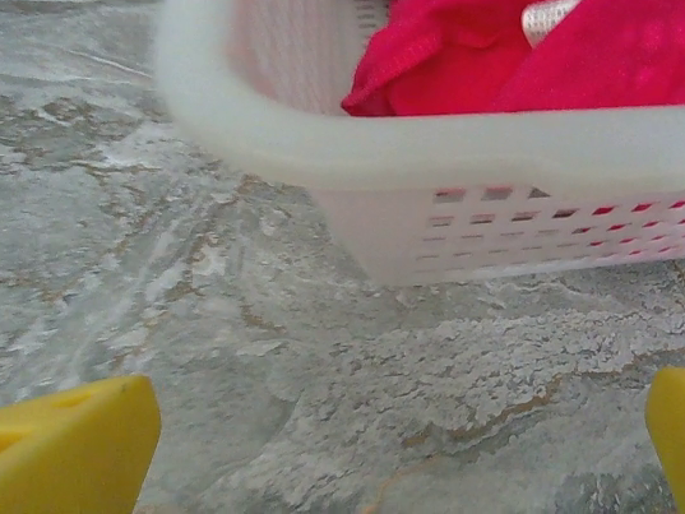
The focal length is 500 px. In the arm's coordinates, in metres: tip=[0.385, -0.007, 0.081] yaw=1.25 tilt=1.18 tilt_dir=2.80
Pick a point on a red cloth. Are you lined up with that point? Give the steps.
Red cloth: pixel (679, 22)
Going straight down, the gripper lands at: (395, 482)
Offset right in the picture: about 0.090 m
Offset up in the picture: about 0.111 m
Picture right, in the arm's axes = (cos(yaw), sin(yaw)) = (cos(1.25), sin(1.25)) = (0.315, 0.949)
Picture up, in the arm's axes = (-sin(yaw), cos(yaw)) = (-0.949, 0.315)
Move = offset right * picture right + offset up * picture up = 0.090 * (0.315, 0.949) + 0.111 * (-0.949, 0.315) = (-0.077, 0.120) m
Goal = tip + move = (0.385, -0.007) + (-0.077, 0.120) = (0.308, 0.113) m
Distance to move = sqrt((-0.077)^2 + 0.120^2) = 0.143 m
Lined up (within 0.02 m)? 0.143 >= 0.02, so no
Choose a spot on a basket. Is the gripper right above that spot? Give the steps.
Basket: pixel (503, 172)
Going straight down, the gripper lands at: (395, 482)
Offset right in the picture: about 0.014 m
Offset up in the picture: about 0.016 m
Picture right, in the arm's axes = (cos(yaw), sin(yaw)) = (cos(1.25), sin(1.25)) = (0.315, 0.949)
Picture up, in the arm's axes = (-sin(yaw), cos(yaw)) = (-0.949, 0.315)
Move = offset right * picture right + offset up * picture up = 0.014 * (0.315, 0.949) + 0.016 * (-0.949, 0.315) = (-0.011, 0.018) m
Goal = tip + move = (0.385, -0.007) + (-0.011, 0.018) = (0.374, 0.011) m
Distance to move = sqrt((-0.011)^2 + 0.018^2) = 0.021 m
Lined up (within 0.02 m)? 0.021 >= 0.02, so no
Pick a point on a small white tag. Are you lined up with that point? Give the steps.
Small white tag: pixel (542, 15)
Going straight down, the gripper lands at: (395, 482)
Offset right in the picture: about 0.051 m
Offset up in the picture: about 0.126 m
Picture right, in the arm's axes = (cos(yaw), sin(yaw)) = (cos(1.25), sin(1.25)) = (0.315, 0.949)
Picture up, in the arm's axes = (-sin(yaw), cos(yaw)) = (-0.949, 0.315)
Move = offset right * picture right + offset up * picture up = 0.051 * (0.315, 0.949) + 0.126 * (-0.949, 0.315) = (-0.104, 0.088) m
Goal = tip + move = (0.385, -0.007) + (-0.104, 0.088) = (0.281, 0.081) m
Distance to move = sqrt((-0.104)^2 + 0.088^2) = 0.136 m
Lined up (within 0.02 m)? 0.136 >= 0.02, so no
